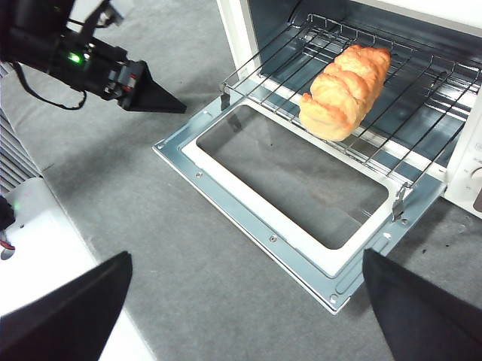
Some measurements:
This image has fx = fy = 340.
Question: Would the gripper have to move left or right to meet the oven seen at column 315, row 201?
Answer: right

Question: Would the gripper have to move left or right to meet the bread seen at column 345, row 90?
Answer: right

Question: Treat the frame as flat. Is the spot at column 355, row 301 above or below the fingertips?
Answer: below

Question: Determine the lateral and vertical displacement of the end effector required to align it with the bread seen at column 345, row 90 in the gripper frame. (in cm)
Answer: 9.2 cm right / 3.4 cm up

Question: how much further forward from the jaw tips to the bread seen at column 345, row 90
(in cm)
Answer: about 22.3 cm

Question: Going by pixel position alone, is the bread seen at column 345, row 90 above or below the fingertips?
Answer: above

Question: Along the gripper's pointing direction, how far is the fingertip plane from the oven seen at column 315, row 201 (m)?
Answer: about 0.254 m

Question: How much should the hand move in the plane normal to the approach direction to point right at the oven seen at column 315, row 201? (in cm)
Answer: 7.9 cm right / 9.4 cm down

